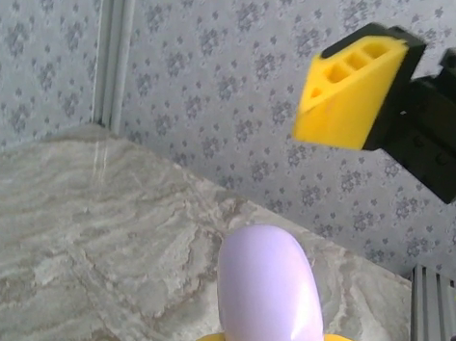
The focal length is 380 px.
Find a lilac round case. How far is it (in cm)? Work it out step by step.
Pixel: (268, 296)
Opposite edges: (224, 336), (321, 321)
Apparent size = sqrt((321 - 224)**2 + (336 - 321)**2) = 98 px
True size ~ 2.0 cm
Distance = focal length * true size / apparent size = 380 * 2.0 / 98 = 7.8 cm
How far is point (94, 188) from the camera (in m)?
0.609
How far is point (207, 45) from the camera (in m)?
0.699
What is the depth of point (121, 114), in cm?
82.7
